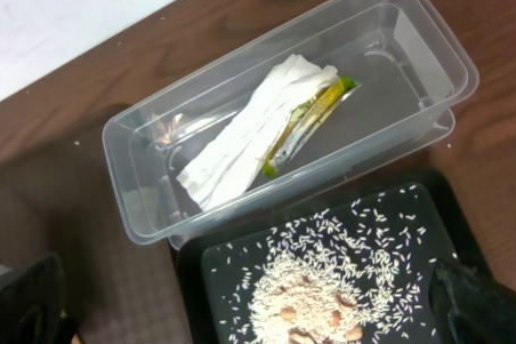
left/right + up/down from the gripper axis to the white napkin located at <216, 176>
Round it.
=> Left by 1 in, down by 5 in
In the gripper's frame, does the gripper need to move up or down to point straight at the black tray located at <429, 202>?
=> Down
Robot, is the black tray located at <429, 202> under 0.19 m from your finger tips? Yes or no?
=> No
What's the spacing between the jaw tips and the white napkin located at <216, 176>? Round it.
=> 12 in
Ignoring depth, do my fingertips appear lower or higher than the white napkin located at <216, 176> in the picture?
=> Lower
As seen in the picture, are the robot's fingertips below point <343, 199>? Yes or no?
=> Yes
